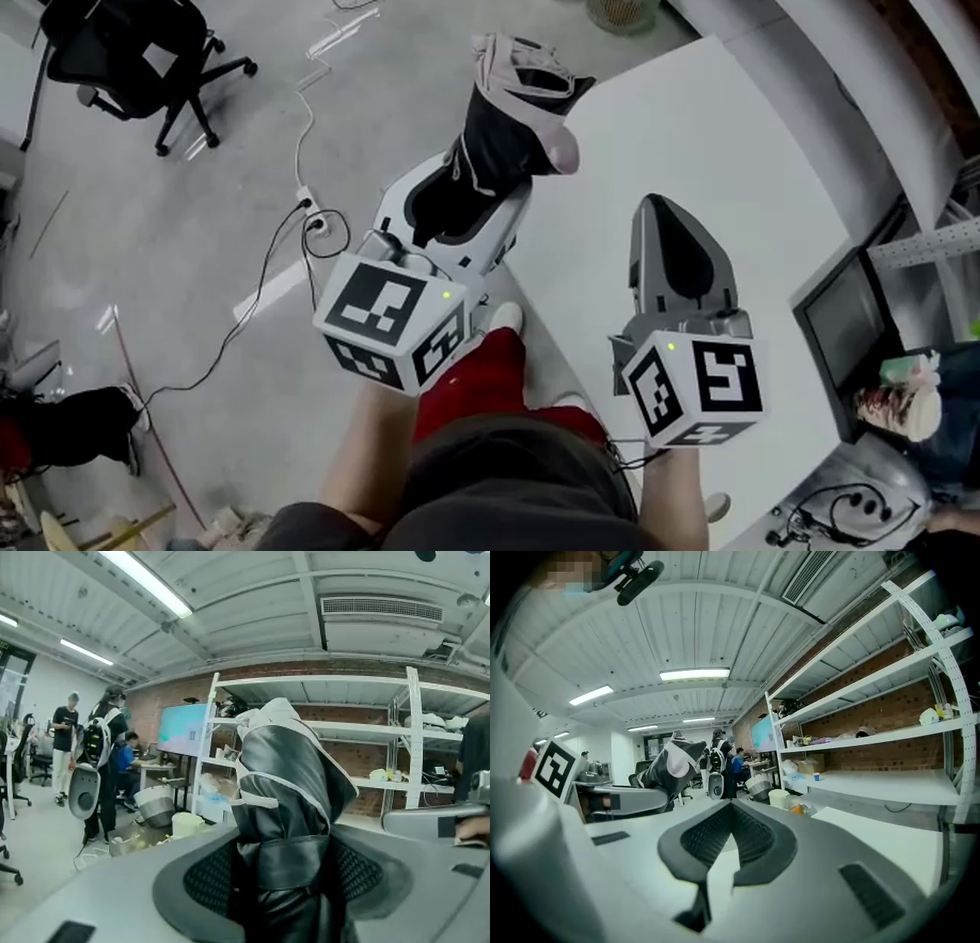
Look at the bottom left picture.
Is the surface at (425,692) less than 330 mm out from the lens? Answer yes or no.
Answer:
no
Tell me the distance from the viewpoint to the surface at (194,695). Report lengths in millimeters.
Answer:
roughly 2891 mm
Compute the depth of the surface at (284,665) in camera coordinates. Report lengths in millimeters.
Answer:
roughly 2110 mm
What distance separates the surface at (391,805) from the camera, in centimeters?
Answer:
roughly 116.8 cm
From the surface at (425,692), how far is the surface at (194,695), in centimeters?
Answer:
roughly 323.1 cm
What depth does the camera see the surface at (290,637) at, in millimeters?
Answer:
roughly 1990 mm
